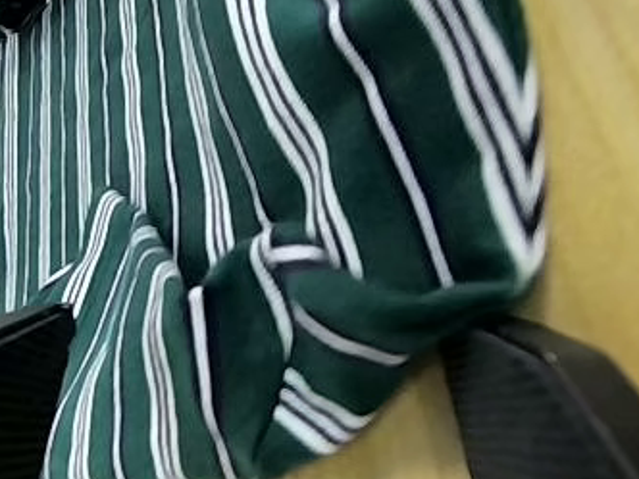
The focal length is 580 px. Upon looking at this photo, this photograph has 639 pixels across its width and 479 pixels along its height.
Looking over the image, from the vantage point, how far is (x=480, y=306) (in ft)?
0.287

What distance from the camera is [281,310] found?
0.102 meters

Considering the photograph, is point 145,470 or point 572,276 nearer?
point 572,276

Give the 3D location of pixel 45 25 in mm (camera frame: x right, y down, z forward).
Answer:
(-123, -96, 250)

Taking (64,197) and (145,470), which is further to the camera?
(64,197)

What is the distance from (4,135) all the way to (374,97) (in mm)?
237

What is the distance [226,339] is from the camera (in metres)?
0.111

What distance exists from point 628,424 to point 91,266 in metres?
0.148

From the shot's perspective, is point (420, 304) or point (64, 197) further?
point (64, 197)

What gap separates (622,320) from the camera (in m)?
0.091

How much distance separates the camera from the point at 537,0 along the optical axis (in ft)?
0.339

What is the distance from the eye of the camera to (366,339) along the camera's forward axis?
0.091 metres

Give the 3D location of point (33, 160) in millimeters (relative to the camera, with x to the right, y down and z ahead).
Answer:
(-122, -34, 237)

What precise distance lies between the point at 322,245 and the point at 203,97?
62 millimetres

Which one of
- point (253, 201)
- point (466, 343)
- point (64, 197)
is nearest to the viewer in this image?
point (466, 343)

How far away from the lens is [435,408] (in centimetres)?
9.9

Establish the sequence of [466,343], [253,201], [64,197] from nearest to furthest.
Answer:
[466,343] < [253,201] < [64,197]

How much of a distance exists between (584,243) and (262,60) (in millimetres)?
71

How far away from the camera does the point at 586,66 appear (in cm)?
10.1

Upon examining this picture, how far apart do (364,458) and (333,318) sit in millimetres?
33

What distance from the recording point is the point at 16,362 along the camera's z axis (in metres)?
0.074

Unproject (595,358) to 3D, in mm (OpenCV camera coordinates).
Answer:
(31, 14, 71)

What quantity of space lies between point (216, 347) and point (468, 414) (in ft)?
0.160
